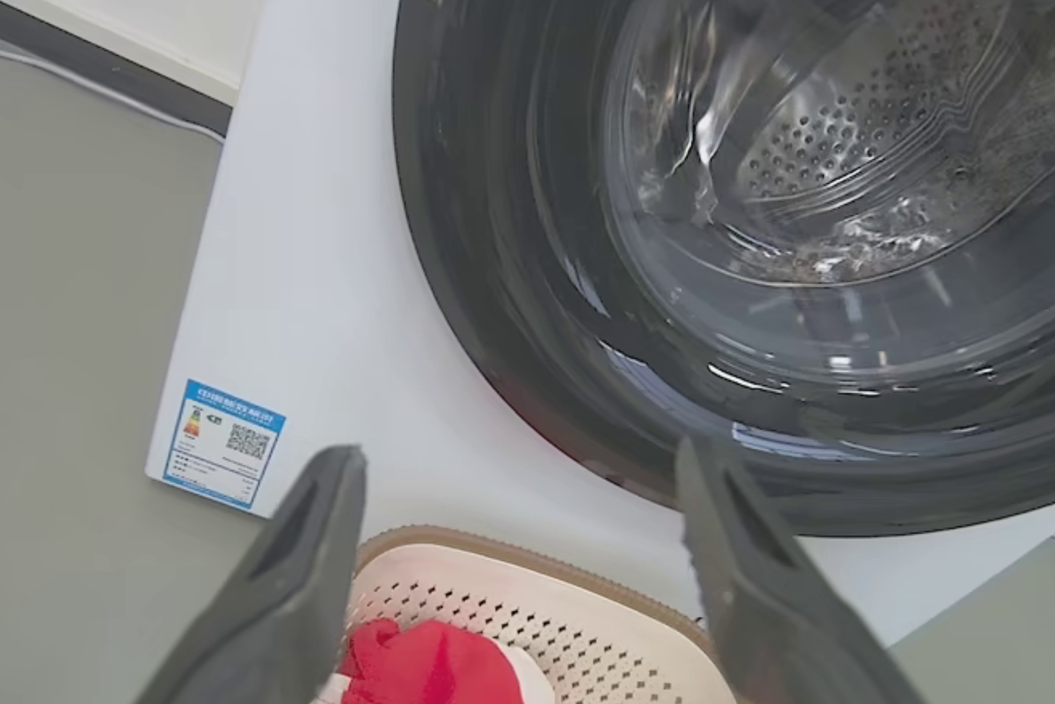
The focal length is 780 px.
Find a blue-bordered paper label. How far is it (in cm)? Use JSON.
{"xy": [225, 435], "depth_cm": 51.6}
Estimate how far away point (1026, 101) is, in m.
0.387
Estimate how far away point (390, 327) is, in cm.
45.5
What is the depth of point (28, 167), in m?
0.759
